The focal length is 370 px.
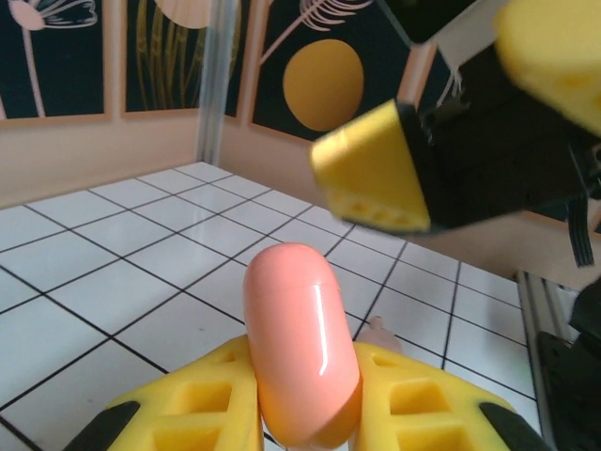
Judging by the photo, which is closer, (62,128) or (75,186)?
(62,128)

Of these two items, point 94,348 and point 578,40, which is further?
point 94,348

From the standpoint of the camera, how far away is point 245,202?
709mm

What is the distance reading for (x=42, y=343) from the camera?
332mm

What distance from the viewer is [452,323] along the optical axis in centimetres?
49.5

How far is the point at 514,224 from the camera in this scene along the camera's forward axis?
0.683 meters

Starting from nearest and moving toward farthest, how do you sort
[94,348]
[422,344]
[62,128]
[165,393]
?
[165,393] → [94,348] → [422,344] → [62,128]

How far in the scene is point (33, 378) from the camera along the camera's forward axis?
0.987 feet

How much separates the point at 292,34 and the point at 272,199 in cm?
34.2

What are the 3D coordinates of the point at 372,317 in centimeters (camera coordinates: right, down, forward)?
(9.3, 11.3, 47.1)

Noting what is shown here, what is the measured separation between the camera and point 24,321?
0.349 meters

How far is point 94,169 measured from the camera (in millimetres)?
670

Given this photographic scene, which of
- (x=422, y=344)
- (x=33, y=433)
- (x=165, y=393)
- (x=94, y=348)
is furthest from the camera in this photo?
(x=422, y=344)

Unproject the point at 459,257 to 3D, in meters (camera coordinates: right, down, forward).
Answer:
(0.323, 0.061, 0.743)

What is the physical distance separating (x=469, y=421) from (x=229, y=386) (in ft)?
0.136

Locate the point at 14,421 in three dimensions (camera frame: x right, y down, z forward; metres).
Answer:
(-0.207, 0.141, 0.269)

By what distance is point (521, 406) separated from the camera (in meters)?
0.386

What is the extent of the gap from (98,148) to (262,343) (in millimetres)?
707

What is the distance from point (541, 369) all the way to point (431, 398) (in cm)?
47.9

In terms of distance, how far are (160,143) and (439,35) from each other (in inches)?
28.61

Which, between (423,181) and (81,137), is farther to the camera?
(81,137)

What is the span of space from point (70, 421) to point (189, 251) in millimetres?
268

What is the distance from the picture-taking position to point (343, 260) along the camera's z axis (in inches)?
23.11
